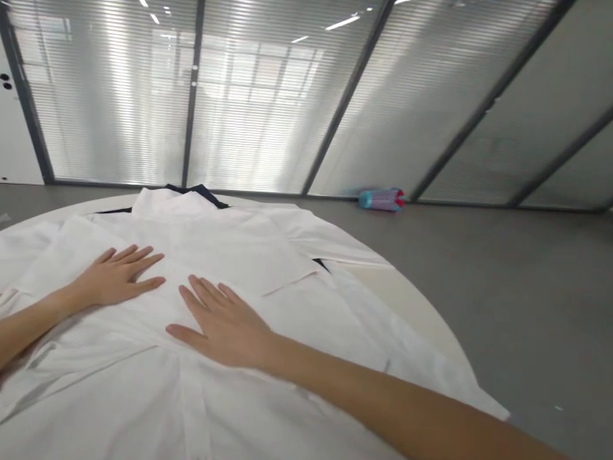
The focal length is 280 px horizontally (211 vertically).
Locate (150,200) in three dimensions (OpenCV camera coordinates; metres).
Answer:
(-0.339, -0.084, 0.548)

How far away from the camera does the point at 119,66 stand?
2.447 meters

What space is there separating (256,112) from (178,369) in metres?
6.569

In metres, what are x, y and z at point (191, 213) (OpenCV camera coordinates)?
(-0.251, -0.046, 0.584)

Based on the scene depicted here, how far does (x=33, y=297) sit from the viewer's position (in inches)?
11.99

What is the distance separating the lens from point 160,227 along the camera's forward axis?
1.701 ft

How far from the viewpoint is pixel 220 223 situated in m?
0.588

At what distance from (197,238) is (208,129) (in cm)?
432.6

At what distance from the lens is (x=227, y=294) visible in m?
0.417

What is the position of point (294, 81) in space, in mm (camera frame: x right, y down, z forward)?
(-206, -4065, 5642)

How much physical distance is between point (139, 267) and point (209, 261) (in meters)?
0.121

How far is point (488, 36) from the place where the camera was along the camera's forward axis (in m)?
2.359

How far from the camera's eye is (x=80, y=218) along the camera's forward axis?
0.459 m

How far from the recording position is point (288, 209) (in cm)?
71.4

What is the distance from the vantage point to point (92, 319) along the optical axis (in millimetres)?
313
